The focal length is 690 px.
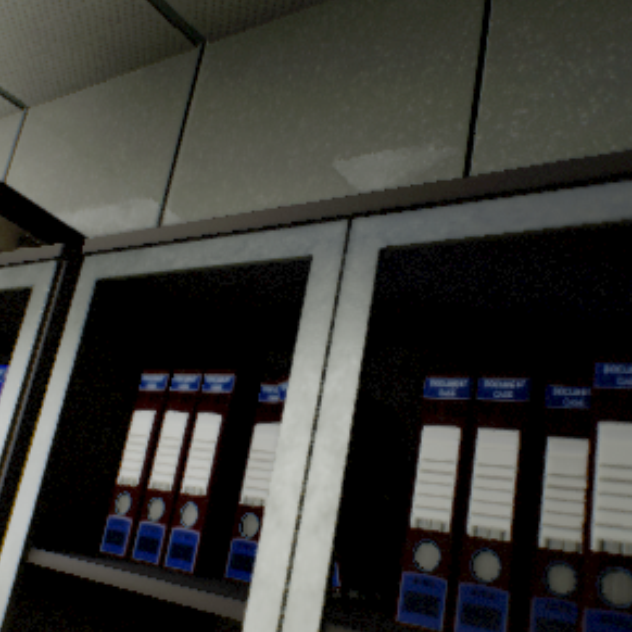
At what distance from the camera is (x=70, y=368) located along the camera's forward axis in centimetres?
112

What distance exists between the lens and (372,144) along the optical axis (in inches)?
69.6

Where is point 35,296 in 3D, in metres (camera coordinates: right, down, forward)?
(-0.50, -0.03, 1.25)

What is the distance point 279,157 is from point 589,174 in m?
1.31

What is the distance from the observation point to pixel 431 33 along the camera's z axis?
1791mm

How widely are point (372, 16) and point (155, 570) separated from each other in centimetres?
156

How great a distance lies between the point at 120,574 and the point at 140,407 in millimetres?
370

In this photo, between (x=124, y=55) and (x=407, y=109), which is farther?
(x=124, y=55)

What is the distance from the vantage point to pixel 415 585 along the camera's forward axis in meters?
0.85

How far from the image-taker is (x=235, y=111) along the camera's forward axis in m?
2.13

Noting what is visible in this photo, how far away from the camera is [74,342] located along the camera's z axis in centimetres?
113

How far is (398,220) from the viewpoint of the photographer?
85 cm

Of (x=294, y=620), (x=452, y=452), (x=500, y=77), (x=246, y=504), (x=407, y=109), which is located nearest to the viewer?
(x=294, y=620)

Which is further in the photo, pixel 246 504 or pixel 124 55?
pixel 124 55

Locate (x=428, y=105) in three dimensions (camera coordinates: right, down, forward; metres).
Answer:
(0.27, -0.51, 1.71)

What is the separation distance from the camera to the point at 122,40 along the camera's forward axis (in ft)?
7.86

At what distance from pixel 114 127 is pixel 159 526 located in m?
1.77

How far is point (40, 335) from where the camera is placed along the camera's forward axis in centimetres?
121

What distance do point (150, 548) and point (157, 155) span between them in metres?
1.49

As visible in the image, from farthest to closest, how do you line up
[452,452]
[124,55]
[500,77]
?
1. [124,55]
2. [500,77]
3. [452,452]

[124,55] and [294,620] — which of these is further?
[124,55]

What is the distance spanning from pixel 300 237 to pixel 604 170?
1.26ft

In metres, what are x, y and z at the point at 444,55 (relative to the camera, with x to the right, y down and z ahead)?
(0.31, -0.64, 1.74)
